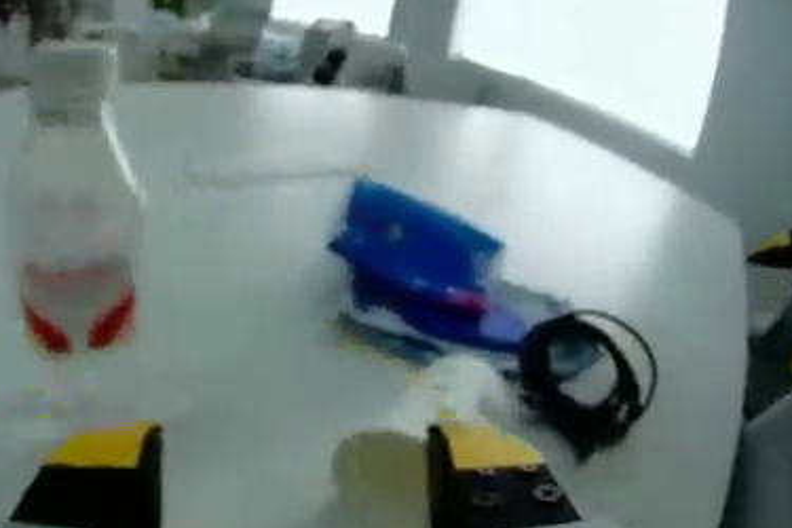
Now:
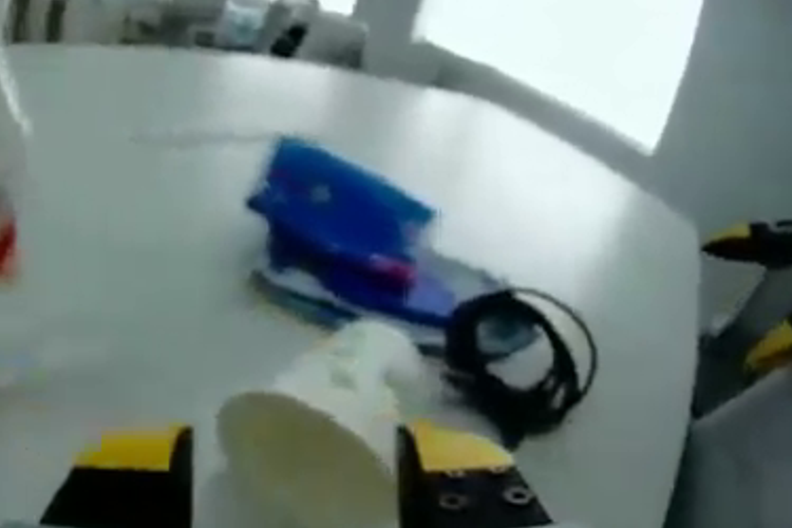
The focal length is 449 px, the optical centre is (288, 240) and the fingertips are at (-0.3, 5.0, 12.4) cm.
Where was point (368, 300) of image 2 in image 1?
[448, 333]
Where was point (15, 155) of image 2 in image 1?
[134, 226]
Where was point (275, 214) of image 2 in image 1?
[355, 255]
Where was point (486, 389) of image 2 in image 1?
[558, 407]
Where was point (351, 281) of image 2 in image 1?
[431, 316]
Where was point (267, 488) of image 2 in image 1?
[369, 516]
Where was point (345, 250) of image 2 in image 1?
[425, 286]
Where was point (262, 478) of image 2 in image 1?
[368, 506]
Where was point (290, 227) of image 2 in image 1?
[370, 267]
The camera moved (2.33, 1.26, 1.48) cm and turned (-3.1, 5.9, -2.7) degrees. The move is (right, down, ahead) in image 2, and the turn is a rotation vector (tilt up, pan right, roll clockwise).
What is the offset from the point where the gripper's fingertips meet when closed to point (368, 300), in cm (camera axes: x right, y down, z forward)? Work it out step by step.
Match in image 1: (448, 333)
Lens distortion: too large to triangulate
Depth by eye ≈ 29.6 cm
Right of the camera = (x - centre x) · depth / focal length = (368 - 288) · 29.6 / 449 = 5.3 cm
Down from the camera = (y - centre y) · depth / focal length = (300 - 240) · 29.6 / 449 = 4.0 cm
Offset = (right, down, depth) - fingertips = (5.3, 4.0, 29.6) - (-0.3, 5.0, 12.4) = (5.6, -1.0, 17.2) cm
Would the fingertips close on that exact spot? no
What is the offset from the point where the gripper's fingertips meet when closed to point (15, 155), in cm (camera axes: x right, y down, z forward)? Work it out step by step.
Match in image 1: (134, 226)
Lens distortion: too large to triangulate
Depth by eye ≈ 13.4 cm
Right of the camera ≈ -9.5 cm
Down from the camera ≈ -3.0 cm
Offset = (right, down, depth) - fingertips = (-9.5, -3.0, 13.4) - (-0.3, 5.0, 12.4) = (-9.2, -8.0, 1.0) cm
Would the fingertips close on that exact spot? no
